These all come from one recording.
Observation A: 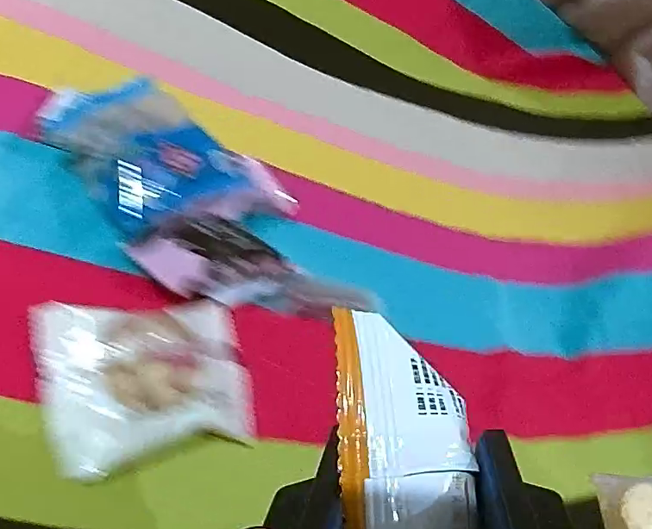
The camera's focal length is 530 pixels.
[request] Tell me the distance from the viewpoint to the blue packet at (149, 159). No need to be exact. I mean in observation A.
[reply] 9 in
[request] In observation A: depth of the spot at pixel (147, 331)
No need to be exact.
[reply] 7 in
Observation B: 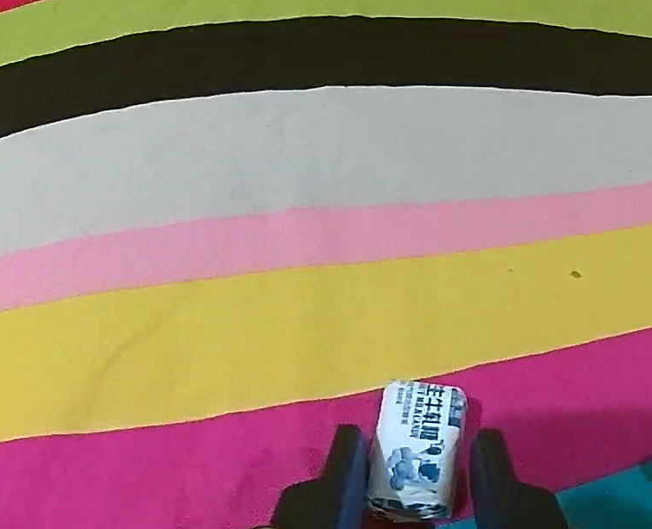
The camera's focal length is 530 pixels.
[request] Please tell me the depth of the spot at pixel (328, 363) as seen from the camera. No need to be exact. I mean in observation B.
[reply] 6 in
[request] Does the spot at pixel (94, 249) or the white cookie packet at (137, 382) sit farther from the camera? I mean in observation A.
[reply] the spot at pixel (94, 249)
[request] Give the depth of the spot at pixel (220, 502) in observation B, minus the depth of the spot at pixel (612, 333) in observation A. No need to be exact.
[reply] -10 in
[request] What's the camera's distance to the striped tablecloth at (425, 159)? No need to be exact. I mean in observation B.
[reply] 8 in
